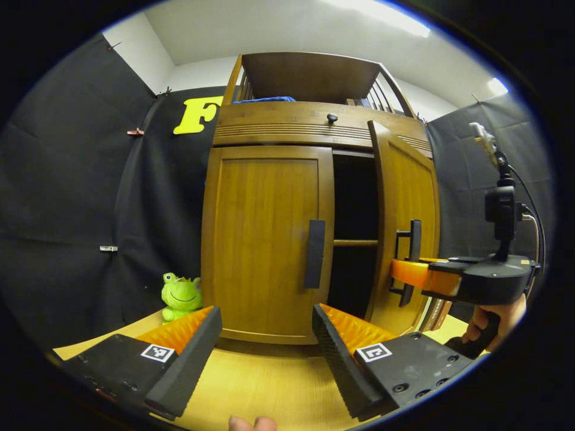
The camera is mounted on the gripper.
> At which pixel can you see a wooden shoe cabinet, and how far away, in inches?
(302,123), 16 inches
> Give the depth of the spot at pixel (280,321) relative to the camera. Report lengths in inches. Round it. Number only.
15
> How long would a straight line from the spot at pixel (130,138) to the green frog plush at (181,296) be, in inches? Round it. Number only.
38
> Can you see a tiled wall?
No
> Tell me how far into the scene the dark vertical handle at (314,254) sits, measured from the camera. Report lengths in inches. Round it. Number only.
13
